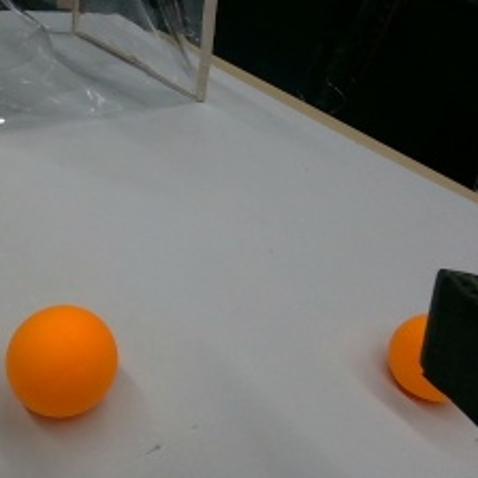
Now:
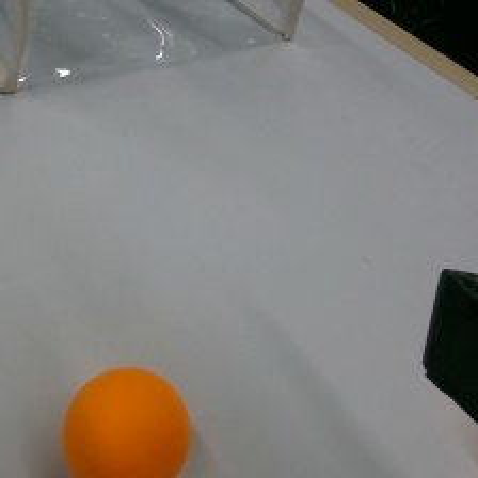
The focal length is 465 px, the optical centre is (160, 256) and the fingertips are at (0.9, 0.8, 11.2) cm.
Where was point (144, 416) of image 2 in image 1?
[78, 336]
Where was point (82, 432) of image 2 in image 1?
[23, 352]
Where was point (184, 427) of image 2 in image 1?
[113, 352]
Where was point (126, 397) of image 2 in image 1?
[63, 323]
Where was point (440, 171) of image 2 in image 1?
[333, 193]
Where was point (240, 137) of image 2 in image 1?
[161, 167]
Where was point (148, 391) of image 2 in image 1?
[83, 322]
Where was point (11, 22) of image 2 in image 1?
out of view
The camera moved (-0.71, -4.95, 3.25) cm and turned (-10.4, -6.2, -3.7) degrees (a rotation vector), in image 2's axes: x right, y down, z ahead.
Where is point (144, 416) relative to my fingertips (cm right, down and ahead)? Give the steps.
In image 1: (78, 336)
Lens distortion: small
With the camera's turn undone = (78, 336) rotated by (10.4, 6.2, 3.7) degrees = (128, 247)
Shift in y = 247 - 416 = -169 px
Pixels from centre = 247 - 256 = -9 px
Depth = (focal length * move down - pixels from centre * move ahead) / shift = (465 * (-4.95) - (-9) * 3.25) / (-169) = (-2301.75 - (-29.25)) / (-169) = -2272.5 / (-169) = 13.4 cm
Right of the camera = (x - centre x) * depth / focal length = (144 - 160) * 13.4 / 465 = -0.5 cm
Down from the camera = (y - centre y) * depth / focal length = (416 - 256) * 13.4 / 465 = 4.6 cm
From the fingertips = (right, down, depth) - fingertips = (-0.5, 4.6, 13.4) - (0.9, 0.8, 11.2) = (-1.4, 3.8, 2.2) cm
Would closing now pinch that exact spot? no
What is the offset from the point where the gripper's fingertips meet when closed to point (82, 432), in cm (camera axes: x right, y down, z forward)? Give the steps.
In image 1: (23, 352)
Lens distortion: small
With the camera's turn undone = (23, 352) rotated by (10.4, 6.2, 3.7) degrees = (75, 258)
Shift in y = 258 - 432 = -174 px
Pixels from centre = 258 - 256 = 2 px
Depth = (focal length * move down - pixels from centre * move ahead) / shift = (465 * (-4.95) - 2 * 3.25) / (-174) = (-2301.75 - 6.5) / (-174) = -2308.25 / (-174) = 13.3 cm
Right of the camera = (x - centre x) * depth / focal length = (82 - 160) * 13.3 / 465 = -2.2 cm
Down from the camera = (y - centre y) * depth / focal length = (432 - 256) * 13.3 / 465 = 5.0 cm
From the fingertips = (right, down, depth) - fingertips = (-2.2, 5.0, 13.3) - (0.9, 0.8, 11.2) = (-3.1, 4.2, 2.1) cm
Would closing now pinch that exact spot? no
